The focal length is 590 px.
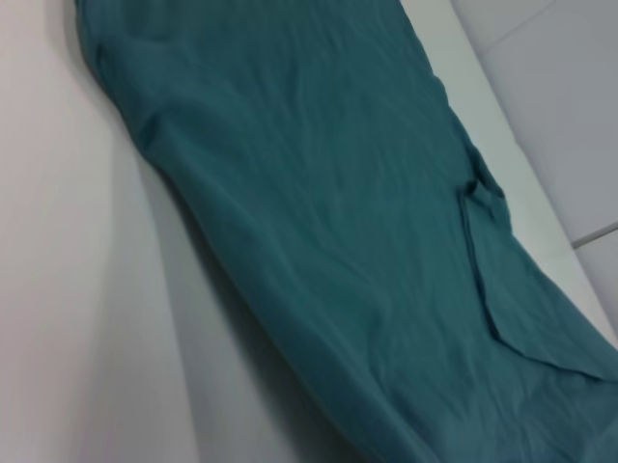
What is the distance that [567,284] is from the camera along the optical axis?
0.776m

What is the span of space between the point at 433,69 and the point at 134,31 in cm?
54.6

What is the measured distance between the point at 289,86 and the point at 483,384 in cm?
24.4

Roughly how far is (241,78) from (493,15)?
86.8 centimetres

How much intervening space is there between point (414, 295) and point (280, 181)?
0.423 ft

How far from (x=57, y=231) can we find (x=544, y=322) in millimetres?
482

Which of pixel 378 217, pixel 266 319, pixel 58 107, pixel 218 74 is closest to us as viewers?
pixel 58 107

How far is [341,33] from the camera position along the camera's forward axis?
527 mm

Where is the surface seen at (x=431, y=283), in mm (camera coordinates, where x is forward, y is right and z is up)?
(424, 93, -34)

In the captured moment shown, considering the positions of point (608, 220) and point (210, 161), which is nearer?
point (210, 161)

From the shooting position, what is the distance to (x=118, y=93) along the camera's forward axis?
10.27 inches

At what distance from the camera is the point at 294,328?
0.913 ft

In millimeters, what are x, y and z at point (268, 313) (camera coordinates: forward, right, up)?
(272, -15, -36)

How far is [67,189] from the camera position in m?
0.223

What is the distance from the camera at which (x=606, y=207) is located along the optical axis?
35.72 inches

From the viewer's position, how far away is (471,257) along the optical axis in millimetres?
515

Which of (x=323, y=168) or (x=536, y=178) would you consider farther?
(x=536, y=178)

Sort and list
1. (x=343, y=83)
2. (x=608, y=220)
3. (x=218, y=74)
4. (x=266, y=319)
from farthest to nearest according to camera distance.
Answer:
(x=608, y=220), (x=343, y=83), (x=218, y=74), (x=266, y=319)

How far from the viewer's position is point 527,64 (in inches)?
40.14

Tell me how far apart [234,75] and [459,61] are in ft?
2.168

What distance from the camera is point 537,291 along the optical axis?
1.937 ft

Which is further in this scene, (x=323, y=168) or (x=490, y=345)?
(x=490, y=345)

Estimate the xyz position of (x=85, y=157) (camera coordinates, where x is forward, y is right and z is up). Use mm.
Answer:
(237, -87, 31)
